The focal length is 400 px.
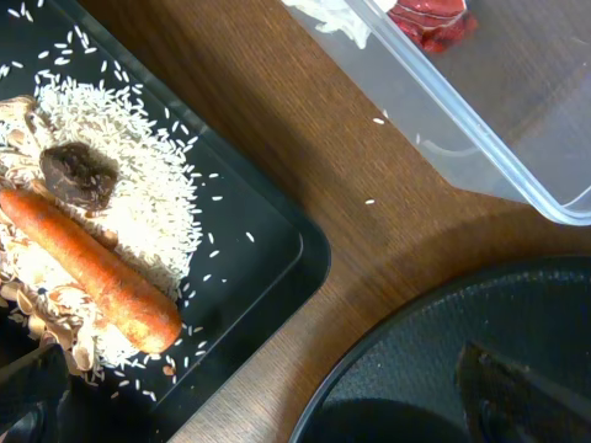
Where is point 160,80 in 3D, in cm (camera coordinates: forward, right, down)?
(21.8, -7.5, -7.9)

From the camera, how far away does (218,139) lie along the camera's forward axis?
9.03 inches

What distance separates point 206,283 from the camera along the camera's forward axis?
0.249 meters

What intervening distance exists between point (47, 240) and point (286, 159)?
0.480 ft

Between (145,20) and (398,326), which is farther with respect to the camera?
(398,326)

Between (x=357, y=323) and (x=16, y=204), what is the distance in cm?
21.8

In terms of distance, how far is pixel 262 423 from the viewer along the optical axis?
26.6cm

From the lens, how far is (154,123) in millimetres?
232

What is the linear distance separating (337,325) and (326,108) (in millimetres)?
138

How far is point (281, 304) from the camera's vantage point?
0.245 meters

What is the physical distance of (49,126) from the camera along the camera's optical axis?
224 millimetres

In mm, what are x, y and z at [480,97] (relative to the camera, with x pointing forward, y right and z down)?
(255, 114, -76)

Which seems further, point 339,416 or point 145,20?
point 339,416

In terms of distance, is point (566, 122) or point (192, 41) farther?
point (566, 122)

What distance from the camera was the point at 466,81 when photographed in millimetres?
253

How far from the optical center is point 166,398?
0.835 ft

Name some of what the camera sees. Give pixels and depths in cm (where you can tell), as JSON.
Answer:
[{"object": "red wrapper", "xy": [431, 19], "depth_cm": 23.1}, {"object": "carrot", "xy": [88, 266], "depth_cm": 21.6}, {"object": "clear tub", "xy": [511, 147]}, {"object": "shallow black tray", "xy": [277, 234], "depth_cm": 25.0}]

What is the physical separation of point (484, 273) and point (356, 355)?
0.096 metres
